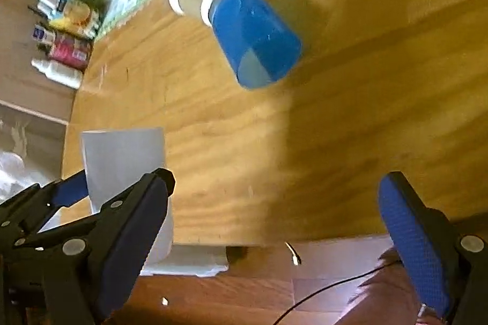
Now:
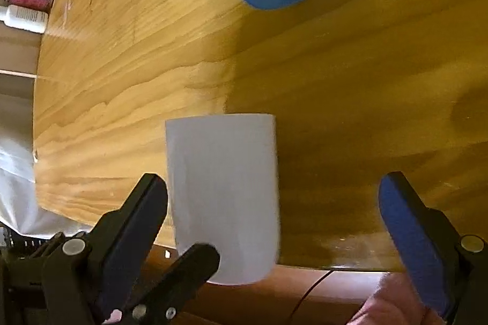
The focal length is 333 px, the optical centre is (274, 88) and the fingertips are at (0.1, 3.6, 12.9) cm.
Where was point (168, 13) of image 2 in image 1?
[191, 85]
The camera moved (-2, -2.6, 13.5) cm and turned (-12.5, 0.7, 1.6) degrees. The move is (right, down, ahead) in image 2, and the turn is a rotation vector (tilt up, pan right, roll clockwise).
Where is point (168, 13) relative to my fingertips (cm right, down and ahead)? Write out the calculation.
Same point in image 1: (191, 85)
Lens distortion: too large to triangulate
Estimated depth ≈ 27.7 cm
Right of the camera ≈ -9.4 cm
Down from the camera ≈ -6.6 cm
Offset = (right, down, depth) - fingertips = (-9.4, -6.6, 27.7) - (0.1, 3.6, 12.9) = (-9.5, -10.2, 14.8) cm
Would the fingertips close on that exact spot? no
